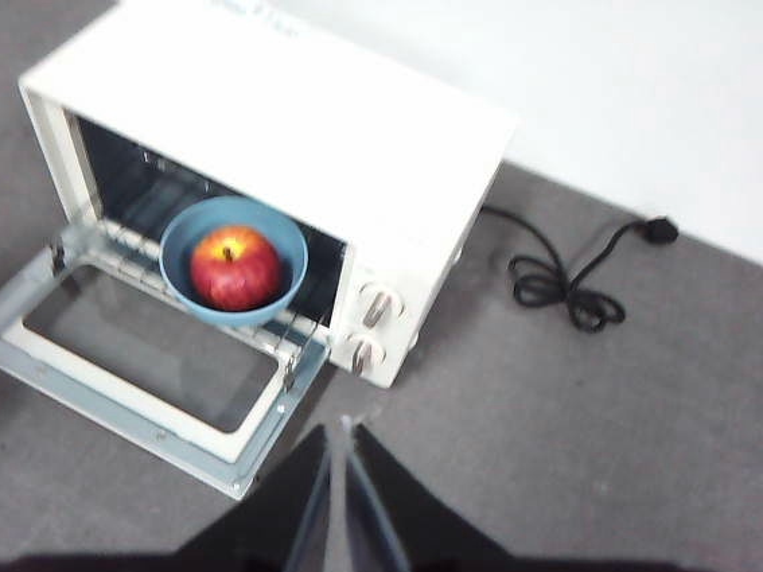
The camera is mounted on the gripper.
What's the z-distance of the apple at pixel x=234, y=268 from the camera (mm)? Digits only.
475
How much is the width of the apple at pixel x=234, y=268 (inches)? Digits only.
2.8
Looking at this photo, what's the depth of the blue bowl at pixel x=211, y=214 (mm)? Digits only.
522
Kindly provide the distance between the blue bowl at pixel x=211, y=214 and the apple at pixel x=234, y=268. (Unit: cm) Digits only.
7.4
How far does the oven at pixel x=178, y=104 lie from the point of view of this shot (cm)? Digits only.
48.3
